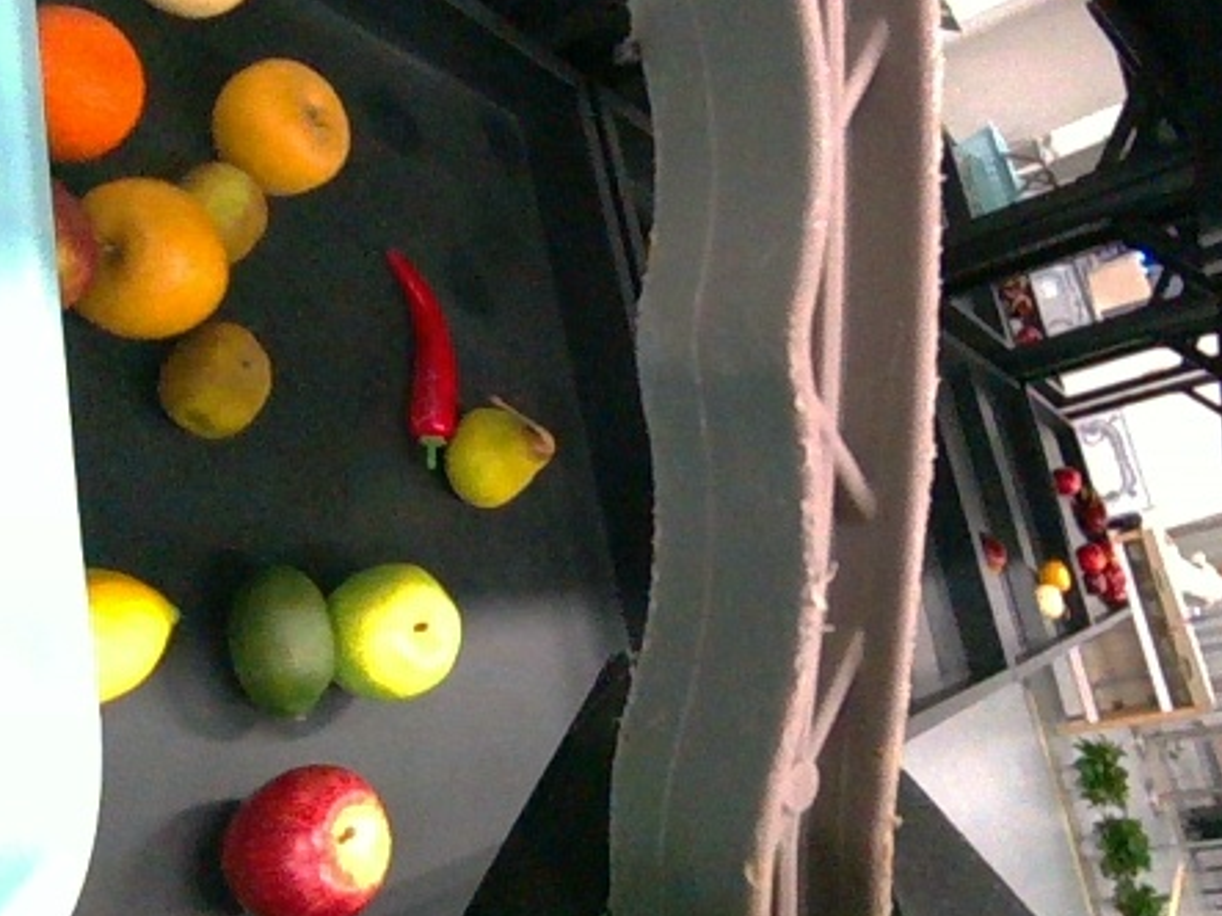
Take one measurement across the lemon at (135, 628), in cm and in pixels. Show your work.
True span ≈ 4.8 cm
Endpoints: (129, 574), (141, 683)
Span in the image = √((141 - 129)² + (683 - 574)²) = 110 px
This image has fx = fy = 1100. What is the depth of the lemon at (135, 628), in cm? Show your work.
Depth = focal length · true span / span in the image = 1100 · 4.8 / 110 = 48.0 cm
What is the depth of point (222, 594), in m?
0.588
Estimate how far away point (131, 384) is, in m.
0.576
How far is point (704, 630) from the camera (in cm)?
6.4
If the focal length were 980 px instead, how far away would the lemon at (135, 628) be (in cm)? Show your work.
Depth = focal length · true span / span in the image = 980 · 4.8 / 110 = 42.8 cm
